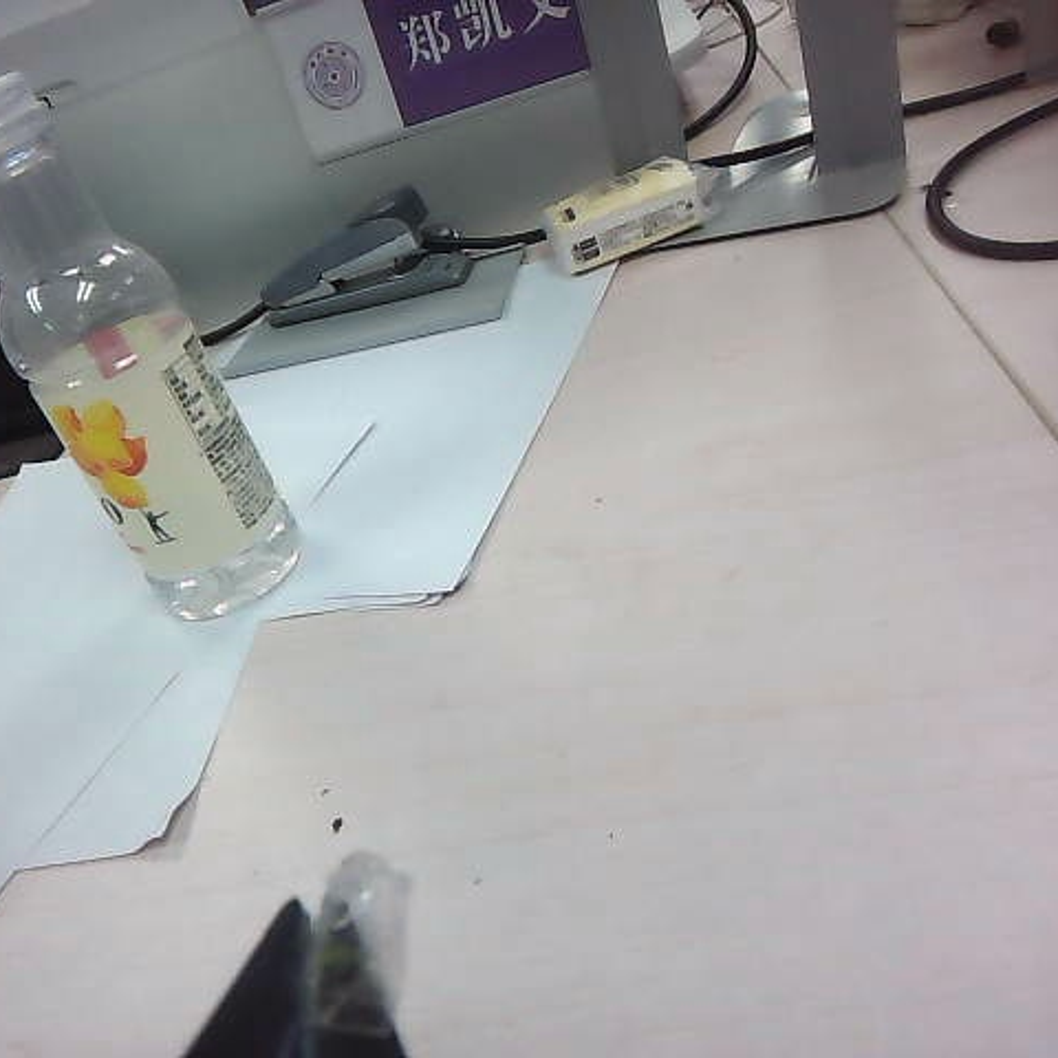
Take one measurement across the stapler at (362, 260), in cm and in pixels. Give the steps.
Actual span ~ 5.2 cm
Edges: (352, 221), (374, 306)
Span in pixels = sqrt((374 - 352)**2 + (306 - 221)**2) = 88 px
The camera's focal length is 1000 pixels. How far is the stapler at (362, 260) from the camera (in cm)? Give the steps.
Depth = focal length * actual span / span in pixels = 1000 * 5.2 / 88 = 59.1 cm
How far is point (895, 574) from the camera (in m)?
0.30
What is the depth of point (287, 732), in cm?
33.2
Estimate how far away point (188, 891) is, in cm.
29.2
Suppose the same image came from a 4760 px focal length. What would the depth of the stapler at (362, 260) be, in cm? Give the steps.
Depth = focal length * actual span / span in pixels = 4760 * 5.2 / 88 = 281.3 cm
